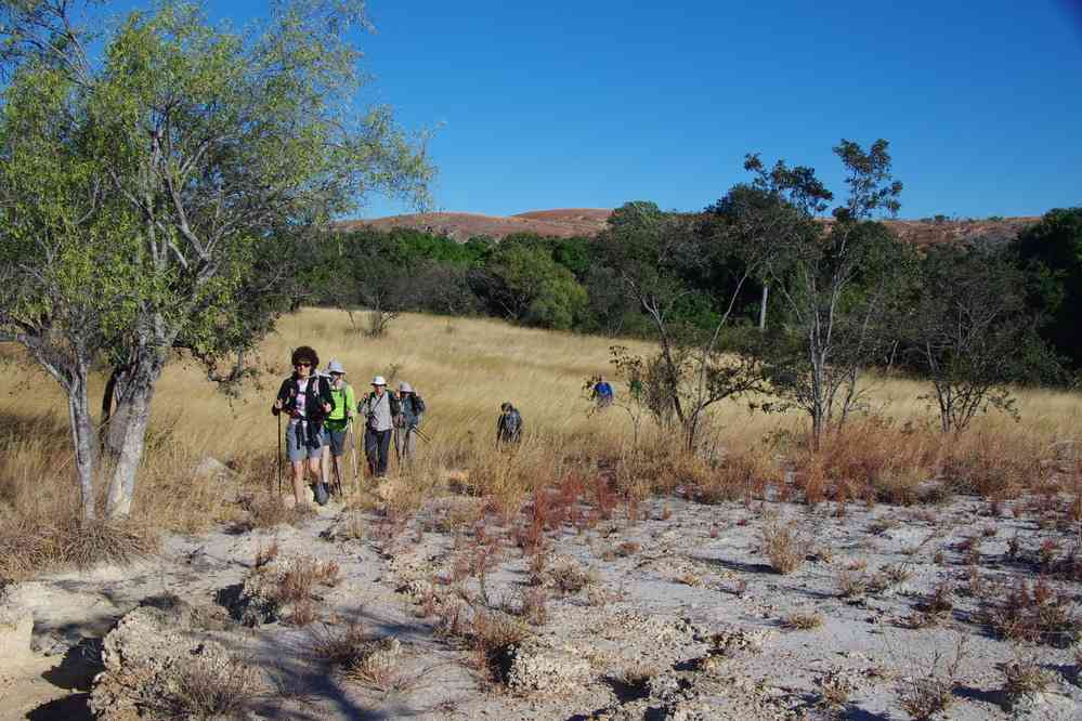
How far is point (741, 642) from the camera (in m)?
4.887
